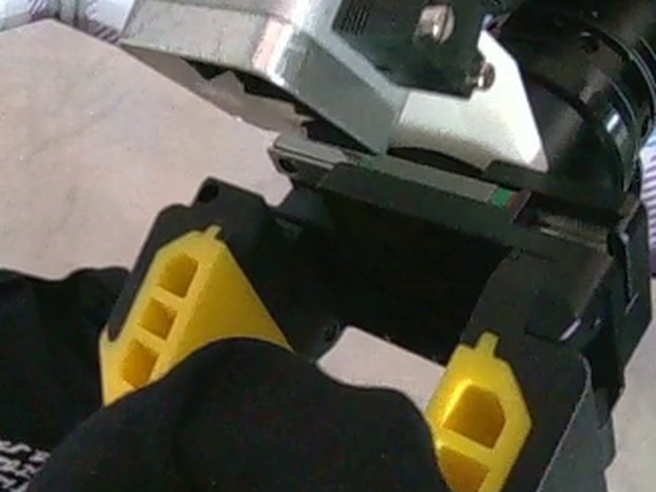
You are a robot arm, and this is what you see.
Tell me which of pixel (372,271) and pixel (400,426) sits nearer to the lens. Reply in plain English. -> Between pixel (372,271) and pixel (400,426), the one more in the foreground is pixel (400,426).
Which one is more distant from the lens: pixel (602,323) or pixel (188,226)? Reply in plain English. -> Between pixel (188,226) and pixel (602,323), the one that lies farther from the camera is pixel (188,226).
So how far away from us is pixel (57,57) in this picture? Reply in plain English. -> In this image, the depth of pixel (57,57) is roughly 30.6 inches.
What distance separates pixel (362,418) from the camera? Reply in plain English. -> From where the picture was taken, pixel (362,418) is about 3.2 inches away.
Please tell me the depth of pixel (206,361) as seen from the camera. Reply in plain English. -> Pixel (206,361) appears at a camera distance of 3.5 inches.
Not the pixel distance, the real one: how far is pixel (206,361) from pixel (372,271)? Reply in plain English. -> The segment joining pixel (206,361) and pixel (372,271) has a length of 4.6 inches.
